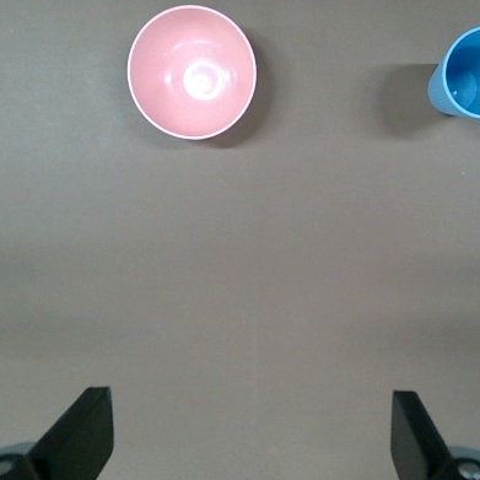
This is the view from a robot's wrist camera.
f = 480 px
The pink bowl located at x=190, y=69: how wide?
Around 13.4 cm, I'd say.
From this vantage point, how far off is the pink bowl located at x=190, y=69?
I'd estimate 53.6 cm.
